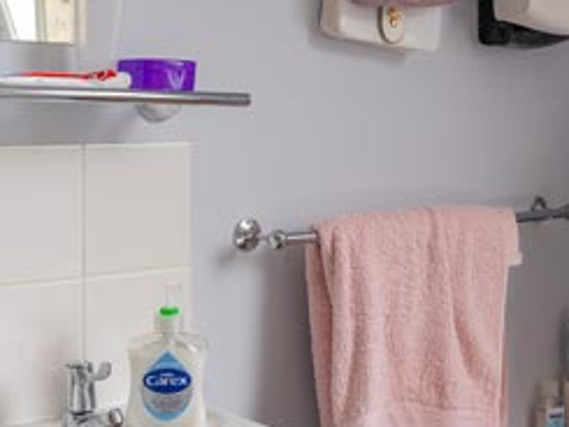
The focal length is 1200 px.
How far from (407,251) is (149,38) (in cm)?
49

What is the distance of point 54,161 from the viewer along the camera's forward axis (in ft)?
4.69

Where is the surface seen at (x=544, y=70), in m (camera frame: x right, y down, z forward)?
(0.44, -0.24, 2.03)

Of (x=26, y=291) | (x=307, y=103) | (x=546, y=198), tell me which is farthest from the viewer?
(x=546, y=198)

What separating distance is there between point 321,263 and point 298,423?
0.24 metres

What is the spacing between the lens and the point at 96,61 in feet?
4.52

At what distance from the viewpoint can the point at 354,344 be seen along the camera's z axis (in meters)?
1.65

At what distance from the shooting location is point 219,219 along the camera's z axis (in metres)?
1.59

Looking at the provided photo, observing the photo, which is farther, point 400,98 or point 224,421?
point 400,98

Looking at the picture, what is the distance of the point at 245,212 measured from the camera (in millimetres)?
1619

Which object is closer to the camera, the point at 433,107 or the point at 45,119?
the point at 45,119

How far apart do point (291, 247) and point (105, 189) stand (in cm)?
32

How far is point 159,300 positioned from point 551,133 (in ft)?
2.76

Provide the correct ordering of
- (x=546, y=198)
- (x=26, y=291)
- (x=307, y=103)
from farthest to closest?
(x=546, y=198) > (x=307, y=103) > (x=26, y=291)

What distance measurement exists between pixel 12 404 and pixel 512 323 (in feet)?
2.97

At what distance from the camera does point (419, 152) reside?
1.84m

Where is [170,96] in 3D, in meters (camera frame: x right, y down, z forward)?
(-0.12, -0.13, 1.34)

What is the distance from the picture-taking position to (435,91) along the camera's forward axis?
1860mm

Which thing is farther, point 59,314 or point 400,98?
point 400,98

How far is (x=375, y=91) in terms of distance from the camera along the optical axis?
1.77m

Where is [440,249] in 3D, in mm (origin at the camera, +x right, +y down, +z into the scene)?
(226, 52, 1741)

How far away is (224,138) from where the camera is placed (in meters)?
1.59

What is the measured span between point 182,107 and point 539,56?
75 centimetres
